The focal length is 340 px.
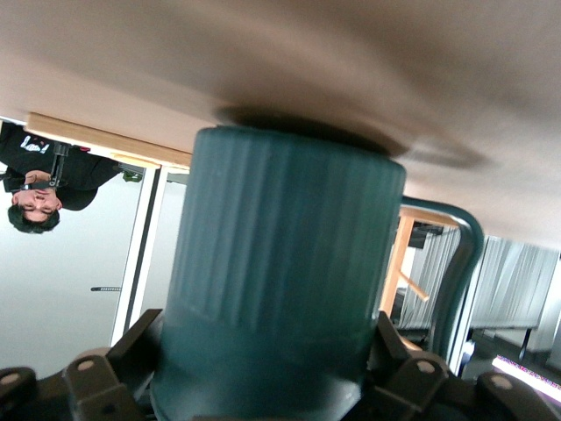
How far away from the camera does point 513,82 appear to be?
56mm

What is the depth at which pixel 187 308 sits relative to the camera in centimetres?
11.5

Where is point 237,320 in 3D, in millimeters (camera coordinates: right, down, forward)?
(-14, 33, 105)

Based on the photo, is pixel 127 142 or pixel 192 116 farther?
pixel 127 142

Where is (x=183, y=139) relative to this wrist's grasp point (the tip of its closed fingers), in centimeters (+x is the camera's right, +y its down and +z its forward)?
(-6.7, -12.1, 10.0)

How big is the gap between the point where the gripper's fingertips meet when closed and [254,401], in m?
0.06

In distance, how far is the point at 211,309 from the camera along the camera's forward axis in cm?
10.9

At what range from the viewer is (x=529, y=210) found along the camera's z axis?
0.677 feet

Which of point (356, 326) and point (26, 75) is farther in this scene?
point (26, 75)

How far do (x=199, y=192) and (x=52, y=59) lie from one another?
63mm

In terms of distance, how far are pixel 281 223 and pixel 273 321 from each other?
3.1cm

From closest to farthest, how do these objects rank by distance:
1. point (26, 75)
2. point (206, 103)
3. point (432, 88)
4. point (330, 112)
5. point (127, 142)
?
point (432, 88), point (330, 112), point (206, 103), point (26, 75), point (127, 142)

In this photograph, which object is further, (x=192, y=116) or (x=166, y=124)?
(x=166, y=124)

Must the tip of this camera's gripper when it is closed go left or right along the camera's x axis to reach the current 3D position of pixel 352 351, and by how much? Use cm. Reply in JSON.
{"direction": "right", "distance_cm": 3.4}

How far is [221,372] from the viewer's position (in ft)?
0.35

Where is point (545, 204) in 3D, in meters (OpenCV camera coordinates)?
(0.135, -0.005, 0.174)

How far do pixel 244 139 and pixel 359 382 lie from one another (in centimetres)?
9.6

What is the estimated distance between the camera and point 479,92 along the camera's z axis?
63mm

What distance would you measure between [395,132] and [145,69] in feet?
0.25

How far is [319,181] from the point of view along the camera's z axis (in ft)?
0.33

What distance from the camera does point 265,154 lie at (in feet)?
0.33

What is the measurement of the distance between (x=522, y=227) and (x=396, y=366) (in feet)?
0.93

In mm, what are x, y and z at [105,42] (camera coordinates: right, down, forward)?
(-43, -41, 81)

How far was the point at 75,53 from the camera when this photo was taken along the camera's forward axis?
0.10 meters

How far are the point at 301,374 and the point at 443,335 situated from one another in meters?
0.07

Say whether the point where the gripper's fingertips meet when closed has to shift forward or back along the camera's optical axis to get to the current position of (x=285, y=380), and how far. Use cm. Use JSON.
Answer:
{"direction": "back", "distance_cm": 5.7}

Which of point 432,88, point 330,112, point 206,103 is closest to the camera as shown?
point 432,88
